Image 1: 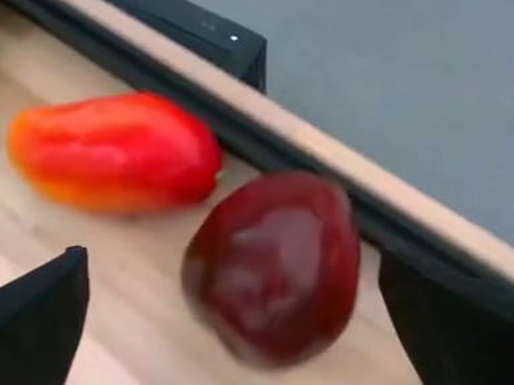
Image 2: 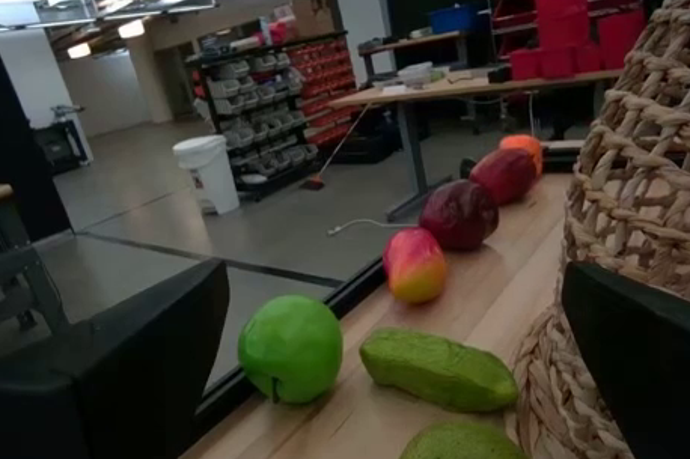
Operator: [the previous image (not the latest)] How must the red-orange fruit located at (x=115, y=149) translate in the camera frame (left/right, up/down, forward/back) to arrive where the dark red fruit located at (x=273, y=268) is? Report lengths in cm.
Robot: 7.2 right, 5.2 down, 4.1 back
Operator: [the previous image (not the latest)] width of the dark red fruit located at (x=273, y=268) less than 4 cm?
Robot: no
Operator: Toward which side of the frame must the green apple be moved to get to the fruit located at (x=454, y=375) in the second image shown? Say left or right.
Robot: right
